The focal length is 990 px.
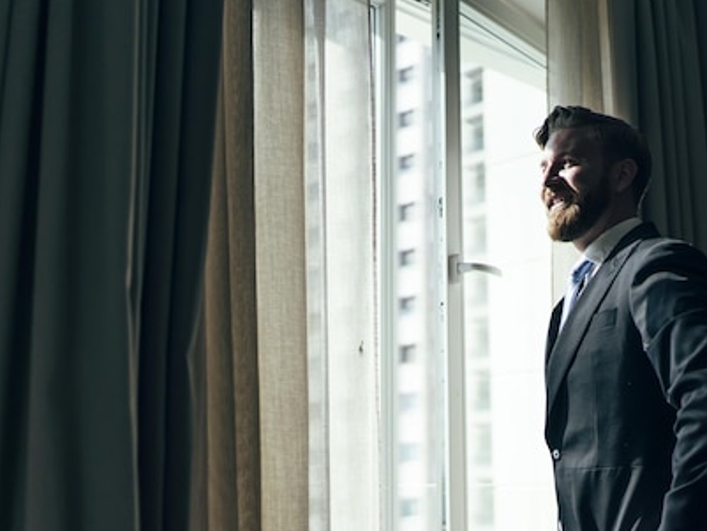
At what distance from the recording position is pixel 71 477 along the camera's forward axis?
135 cm

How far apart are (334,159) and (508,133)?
1.02m

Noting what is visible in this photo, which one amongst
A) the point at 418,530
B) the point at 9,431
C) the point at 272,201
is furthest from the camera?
the point at 418,530

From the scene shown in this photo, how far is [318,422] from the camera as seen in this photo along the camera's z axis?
1.71m

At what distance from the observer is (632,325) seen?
156cm

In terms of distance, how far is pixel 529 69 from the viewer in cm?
281

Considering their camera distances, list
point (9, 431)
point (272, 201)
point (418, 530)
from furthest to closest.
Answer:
point (418, 530) → point (272, 201) → point (9, 431)

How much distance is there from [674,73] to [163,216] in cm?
166

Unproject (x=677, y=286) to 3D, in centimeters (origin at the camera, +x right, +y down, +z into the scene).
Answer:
(49, 3, 148)

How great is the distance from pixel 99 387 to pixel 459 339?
3.85 feet

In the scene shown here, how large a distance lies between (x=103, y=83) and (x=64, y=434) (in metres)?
0.50

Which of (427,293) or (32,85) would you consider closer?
(32,85)

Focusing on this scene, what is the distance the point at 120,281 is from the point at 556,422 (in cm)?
76

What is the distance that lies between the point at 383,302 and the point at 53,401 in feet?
3.76

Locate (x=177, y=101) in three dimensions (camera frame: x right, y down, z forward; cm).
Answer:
(-27, -25, 157)

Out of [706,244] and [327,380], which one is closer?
[327,380]

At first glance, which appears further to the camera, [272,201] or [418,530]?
[418,530]

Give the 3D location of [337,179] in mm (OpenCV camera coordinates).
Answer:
(-29, -161, 1865)

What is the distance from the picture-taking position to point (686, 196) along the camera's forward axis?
2.55 meters

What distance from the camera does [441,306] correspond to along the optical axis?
2360 mm

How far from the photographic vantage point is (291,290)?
5.56 feet

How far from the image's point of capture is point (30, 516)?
1.29m

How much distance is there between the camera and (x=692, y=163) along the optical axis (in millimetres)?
2614
